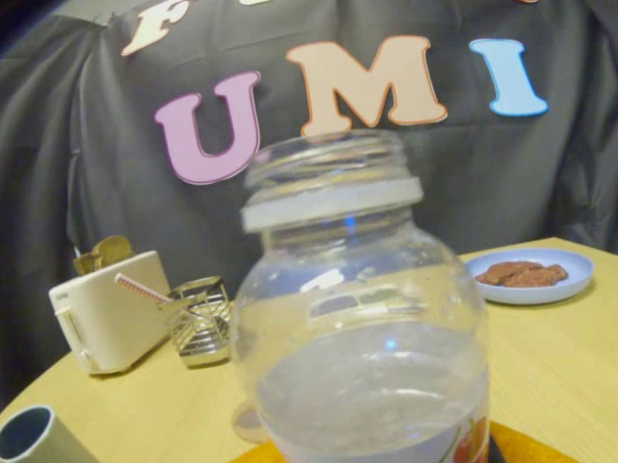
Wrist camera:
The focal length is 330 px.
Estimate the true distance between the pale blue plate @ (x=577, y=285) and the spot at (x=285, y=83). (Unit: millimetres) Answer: 773 millimeters or so.
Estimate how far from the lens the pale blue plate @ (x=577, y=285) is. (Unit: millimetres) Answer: It's about 281 millimeters away.
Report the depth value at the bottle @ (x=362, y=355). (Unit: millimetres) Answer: Depth: 65 millimeters.
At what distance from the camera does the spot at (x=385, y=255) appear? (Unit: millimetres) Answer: 74 millimeters, roughly.
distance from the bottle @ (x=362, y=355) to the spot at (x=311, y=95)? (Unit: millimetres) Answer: ~795 millimeters
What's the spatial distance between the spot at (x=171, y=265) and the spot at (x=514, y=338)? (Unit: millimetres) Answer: My estimate is 841 millimeters.
